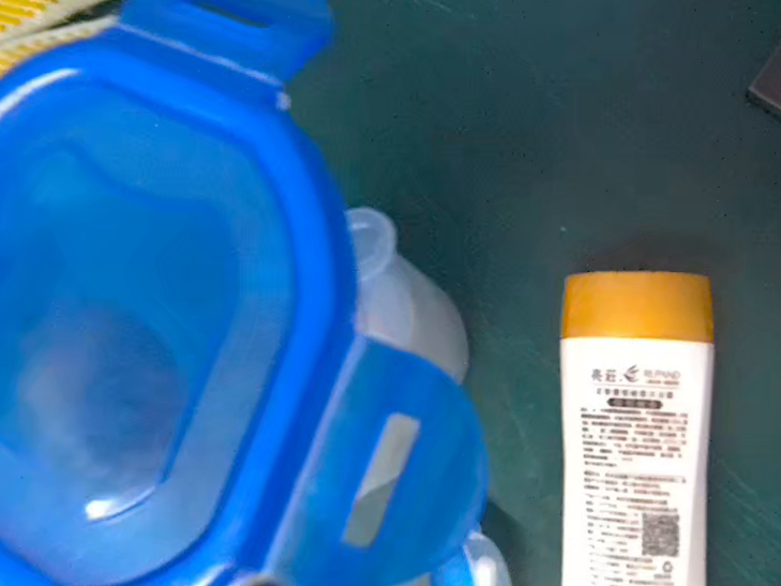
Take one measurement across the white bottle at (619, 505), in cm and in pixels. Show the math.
True size ≈ 3.8 cm
Endpoints: (564, 505), (704, 506)
Apparent size = √((704 − 564)² + (506 − 505)²) = 140 px
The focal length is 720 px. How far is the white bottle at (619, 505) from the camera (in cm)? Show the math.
Distance = focal length × true size ÷ apparent size = 720 × 3.8 ÷ 140 = 19.5 cm
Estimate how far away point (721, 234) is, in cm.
22.7
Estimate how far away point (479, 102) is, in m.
0.25
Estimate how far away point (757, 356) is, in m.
0.22
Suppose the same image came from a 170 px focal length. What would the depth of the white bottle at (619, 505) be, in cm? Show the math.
Distance = focal length × true size ÷ apparent size = 170 × 3.8 ÷ 140 = 4.6 cm
